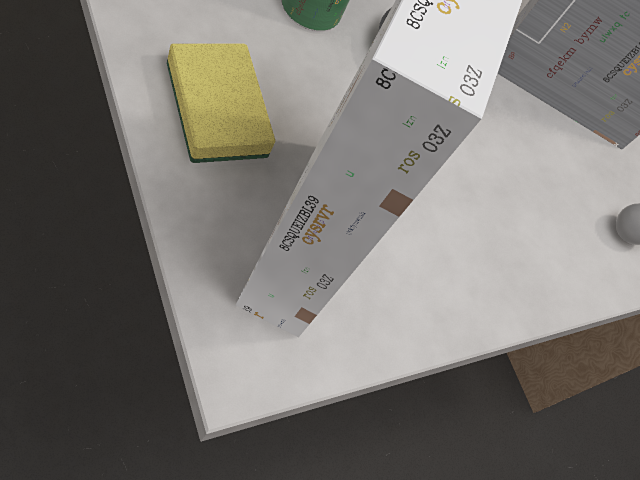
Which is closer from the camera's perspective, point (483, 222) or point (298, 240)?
point (298, 240)

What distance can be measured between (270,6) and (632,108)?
0.398 m

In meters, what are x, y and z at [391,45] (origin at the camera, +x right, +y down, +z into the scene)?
(0.033, -0.090, 0.333)

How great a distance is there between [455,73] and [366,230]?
0.406ft

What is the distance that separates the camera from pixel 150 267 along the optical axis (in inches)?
62.11

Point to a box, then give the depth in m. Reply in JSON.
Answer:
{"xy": [380, 150], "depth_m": 0.372}

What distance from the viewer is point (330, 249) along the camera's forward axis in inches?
18.18

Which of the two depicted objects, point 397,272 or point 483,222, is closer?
point 397,272

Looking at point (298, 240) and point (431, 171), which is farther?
point (298, 240)

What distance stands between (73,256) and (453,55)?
1336mm

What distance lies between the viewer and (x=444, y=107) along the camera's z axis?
33.3 centimetres

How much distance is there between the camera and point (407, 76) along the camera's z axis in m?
0.327

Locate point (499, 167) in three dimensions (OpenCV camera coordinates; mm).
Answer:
(185, -75, 738)

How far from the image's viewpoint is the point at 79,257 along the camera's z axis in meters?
1.537

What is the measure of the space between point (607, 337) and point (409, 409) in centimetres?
45.3

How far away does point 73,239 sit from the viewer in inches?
61.09

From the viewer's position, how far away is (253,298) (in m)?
0.555

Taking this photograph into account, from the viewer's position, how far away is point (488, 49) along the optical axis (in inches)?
13.91
